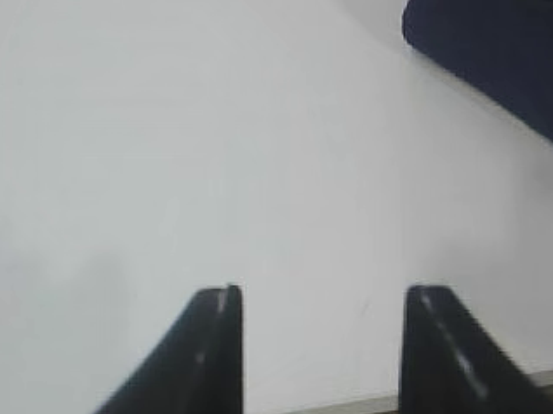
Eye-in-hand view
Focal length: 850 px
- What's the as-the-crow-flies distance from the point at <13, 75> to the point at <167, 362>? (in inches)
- I get 15.8 in.
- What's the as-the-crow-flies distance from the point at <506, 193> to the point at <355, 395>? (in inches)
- I get 4.7 in.
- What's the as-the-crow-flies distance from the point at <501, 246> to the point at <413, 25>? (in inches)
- I get 4.8 in.
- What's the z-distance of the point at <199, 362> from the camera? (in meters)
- Somewhere near 0.096 m.
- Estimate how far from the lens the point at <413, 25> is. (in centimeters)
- 42.5 cm.
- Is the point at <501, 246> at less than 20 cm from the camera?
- No.
